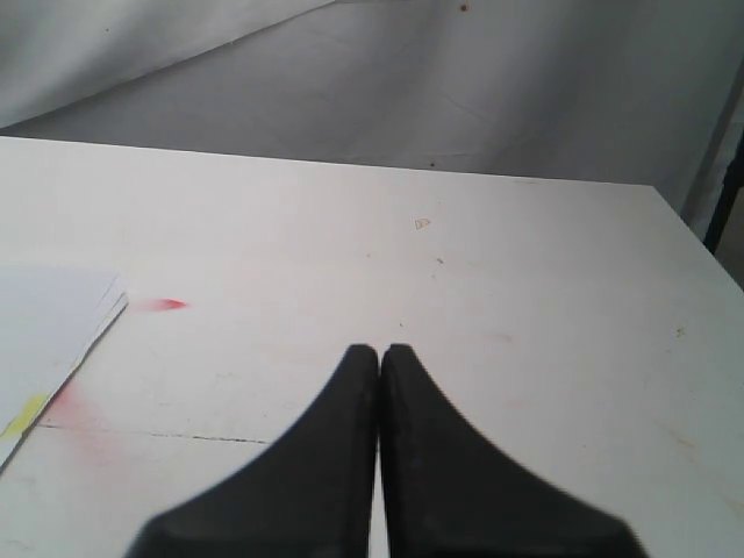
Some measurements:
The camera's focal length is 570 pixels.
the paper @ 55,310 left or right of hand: left
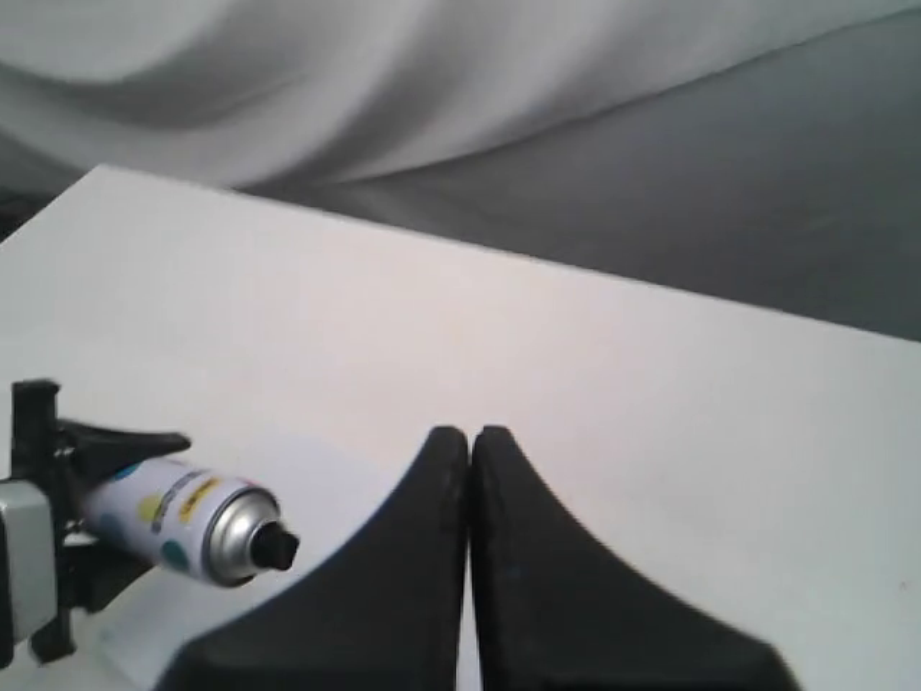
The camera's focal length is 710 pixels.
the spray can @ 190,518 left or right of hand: left
